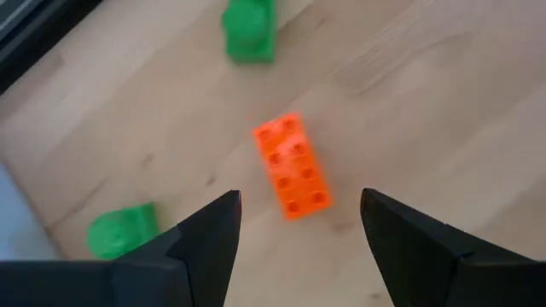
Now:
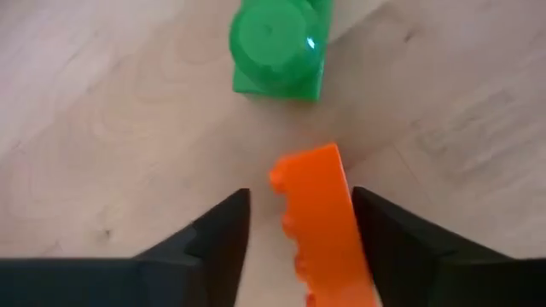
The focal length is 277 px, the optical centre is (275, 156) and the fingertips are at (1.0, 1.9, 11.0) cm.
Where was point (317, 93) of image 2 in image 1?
[270, 53]
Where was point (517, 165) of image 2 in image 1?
[390, 85]
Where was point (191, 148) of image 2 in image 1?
[202, 97]
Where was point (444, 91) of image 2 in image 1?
[343, 50]
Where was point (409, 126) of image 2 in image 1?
[327, 71]
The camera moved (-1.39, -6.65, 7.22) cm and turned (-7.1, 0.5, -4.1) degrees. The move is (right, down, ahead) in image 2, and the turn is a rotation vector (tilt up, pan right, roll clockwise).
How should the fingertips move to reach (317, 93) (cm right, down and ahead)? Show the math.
Same point in image 1: (270, 53)
Lens distortion: small
Without the rotation = (270, 53) rotated by (7.1, -0.5, 4.1) degrees = (276, 12)
Parallax in y = 12 − 93 = -81 px
Pixels from centre = 12 − 156 = -144 px
Depth = (focal length × move down − pixels from centre × move ahead) ÷ parallax = (277 × (-6.65) − (-144) × 7.22) ÷ (-81) = (-1842.05 − (-1039.68)) ÷ (-81) = -802.37 ÷ (-81) = 9.9 cm
Right of the camera = (x − centre x) × depth ÷ focal length = (317 − 275) × 9.9 ÷ 277 = 1.5 cm
Down from the camera = (y − centre y) × depth ÷ focal length = (93 − 156) × 9.9 ÷ 277 = -2.3 cm
Offset = (right, down, depth) − fingertips = (1.5, -2.3, 9.9) − (1.0, 1.9, 11.0) = (0.5, -4.2, -1.1) cm
Would closing now pinch that exact spot? no
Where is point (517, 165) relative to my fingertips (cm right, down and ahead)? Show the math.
Same point in image 1: (390, 85)
Lens distortion: small
Without the rotation = (390, 85) rotated by (7.1, -0.5, 4.1) degrees = (398, 56)
Parallax in x = 398 − 517 = -119 px
Pixels from centre = 398 − 275 = 123 px
Depth = (focal length × move right − pixels from centre × move ahead) ÷ parallax = (277 × (-1.39) − 123 × 7.22) ÷ (-119) = (-385.03 − 888.06) ÷ (-119) = -1273.09 ÷ (-119) = 10.7 cm
Right of the camera ≈ 9.5 cm
Down from the camera ≈ 0.3 cm
Offset = (right, down, depth) − fingertips = (9.5, 0.3, 10.7) − (1.0, 1.9, 11.0) = (8.5, -1.6, -0.3) cm
Would closing now pinch that exact spot? no
